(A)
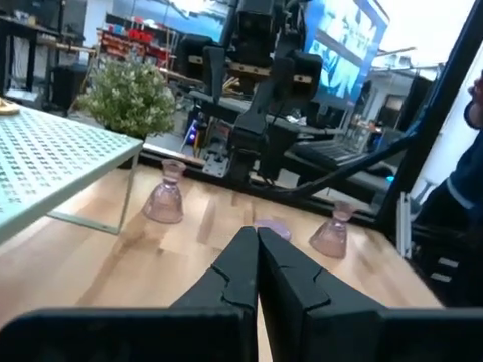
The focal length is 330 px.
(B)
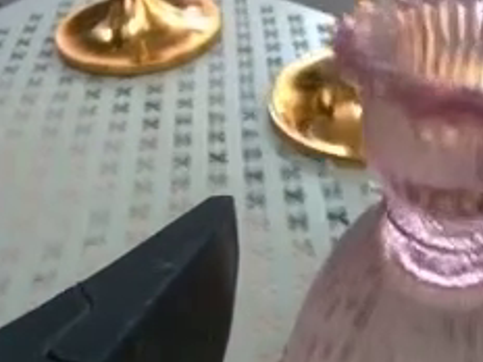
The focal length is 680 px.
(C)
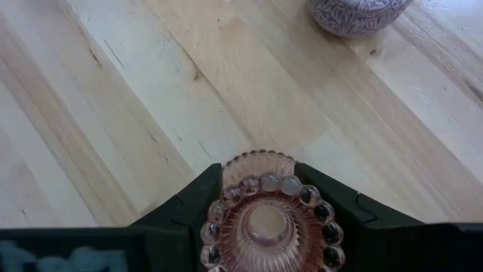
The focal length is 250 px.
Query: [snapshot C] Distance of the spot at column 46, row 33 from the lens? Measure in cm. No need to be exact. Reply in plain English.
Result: It's about 18 cm away.
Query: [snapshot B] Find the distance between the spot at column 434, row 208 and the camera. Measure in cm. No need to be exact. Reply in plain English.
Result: Roughly 9 cm.
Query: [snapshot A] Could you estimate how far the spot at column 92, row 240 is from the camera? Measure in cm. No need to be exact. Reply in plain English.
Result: The camera is 40 cm from the spot at column 92, row 240.
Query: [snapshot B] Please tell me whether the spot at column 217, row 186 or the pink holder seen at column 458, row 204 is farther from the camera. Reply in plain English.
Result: The spot at column 217, row 186 is more distant.
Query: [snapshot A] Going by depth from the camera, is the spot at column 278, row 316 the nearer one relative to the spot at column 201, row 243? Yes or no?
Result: Yes.
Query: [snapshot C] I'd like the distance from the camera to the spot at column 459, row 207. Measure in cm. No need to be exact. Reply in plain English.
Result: The spot at column 459, row 207 sits about 14 cm away.
